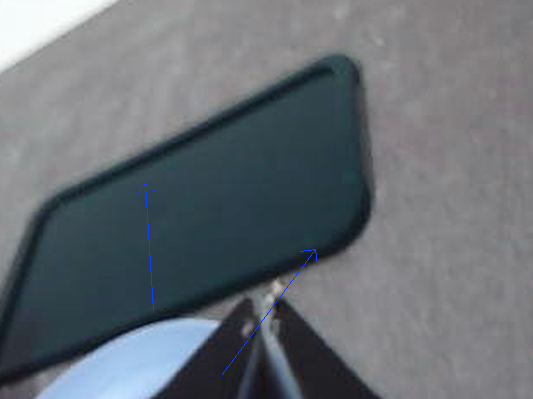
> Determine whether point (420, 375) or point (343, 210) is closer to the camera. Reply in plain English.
Point (420, 375) is closest.
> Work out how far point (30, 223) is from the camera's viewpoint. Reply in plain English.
568 millimeters from the camera.
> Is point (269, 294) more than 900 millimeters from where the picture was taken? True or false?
False.
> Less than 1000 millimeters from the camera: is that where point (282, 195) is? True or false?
True.
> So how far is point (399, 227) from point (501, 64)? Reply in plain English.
About 108 millimeters apart.
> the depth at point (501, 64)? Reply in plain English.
About 401 millimeters from the camera.
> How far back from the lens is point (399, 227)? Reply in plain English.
It's about 367 millimeters away.
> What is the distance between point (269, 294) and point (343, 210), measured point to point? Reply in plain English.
55 millimeters
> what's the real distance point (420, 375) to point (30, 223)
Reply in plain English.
Somewhere around 353 millimeters.
